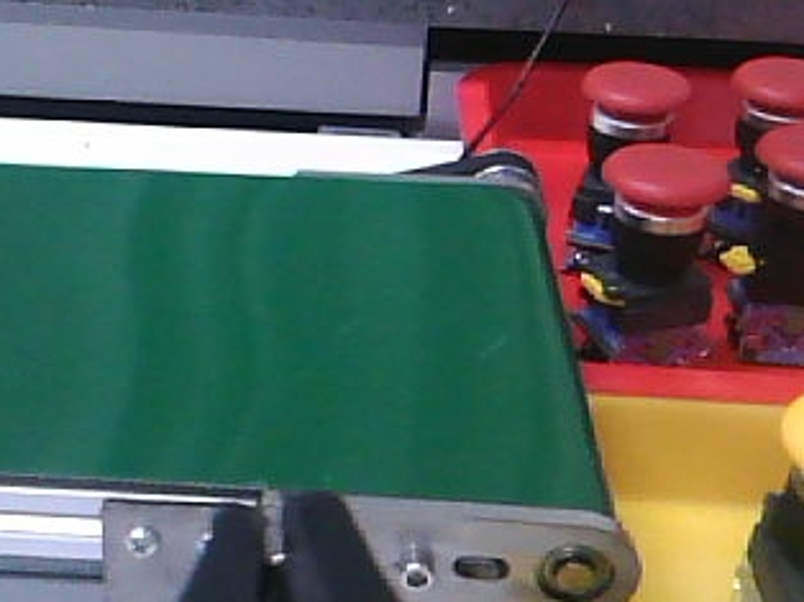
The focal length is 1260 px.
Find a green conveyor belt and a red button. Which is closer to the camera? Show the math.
Green conveyor belt: at (290, 334), depth ~ 32.2 cm
Red button: at (631, 90), depth ~ 43.8 cm
Comparison: 32.2 < 43.8
Closer: green conveyor belt
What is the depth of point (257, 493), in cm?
27.0
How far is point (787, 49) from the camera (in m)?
0.55
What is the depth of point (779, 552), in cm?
29.8
